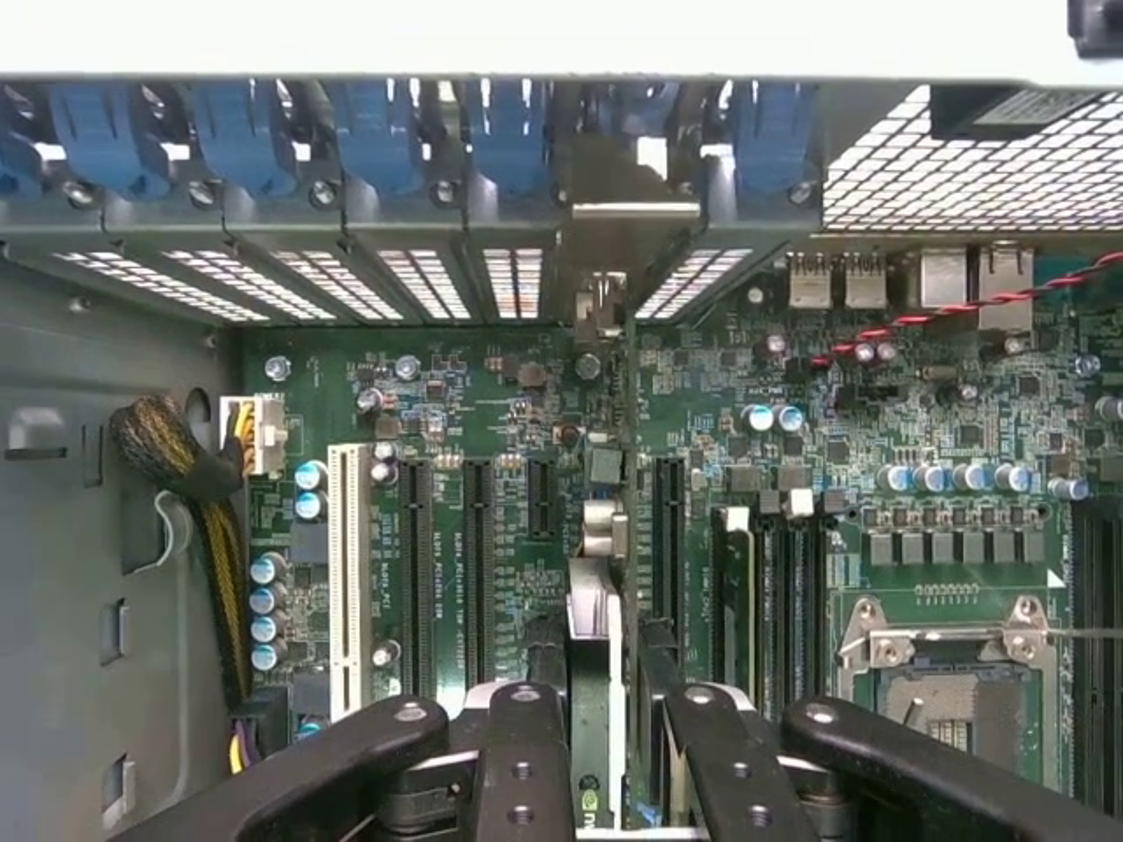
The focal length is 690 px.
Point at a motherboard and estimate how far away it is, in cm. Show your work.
Pixel: (848, 499)
Edges: (252, 576), (1087, 515)
Size in the image = √((1087 - 252)² + (576 - 515)²) = 837 px
Physical size ≈ 27.6 cm
Depth = focal length · physical size / size in the image = 690 · 27.6 / 837 = 22.8 cm
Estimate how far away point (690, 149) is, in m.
0.118
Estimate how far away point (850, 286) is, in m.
0.214
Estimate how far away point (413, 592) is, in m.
0.221
